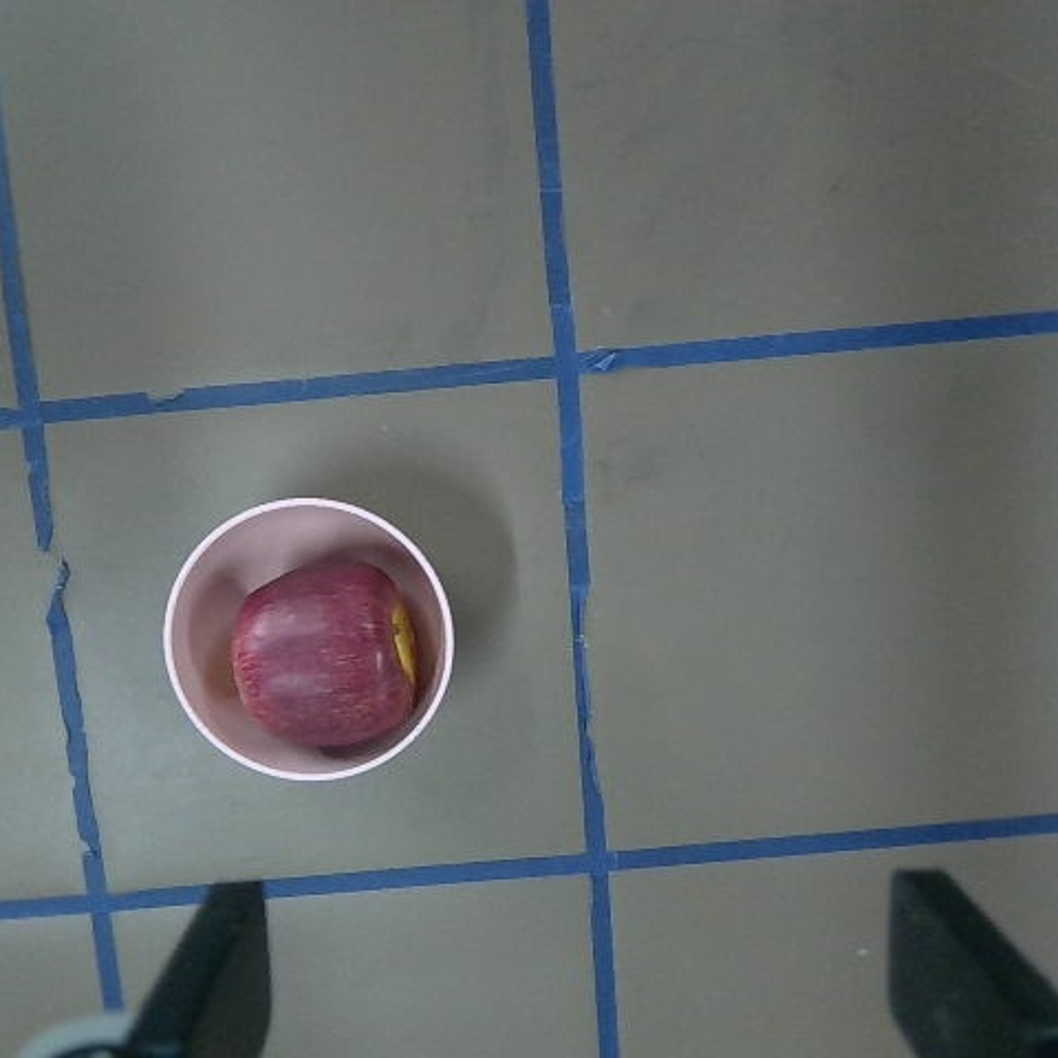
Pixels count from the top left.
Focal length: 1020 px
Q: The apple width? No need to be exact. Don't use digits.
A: three inches
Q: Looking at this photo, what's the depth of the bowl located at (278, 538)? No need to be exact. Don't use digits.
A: eighteen inches
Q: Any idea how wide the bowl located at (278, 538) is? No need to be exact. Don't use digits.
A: five inches
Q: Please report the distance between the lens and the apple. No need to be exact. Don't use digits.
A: sixteen inches
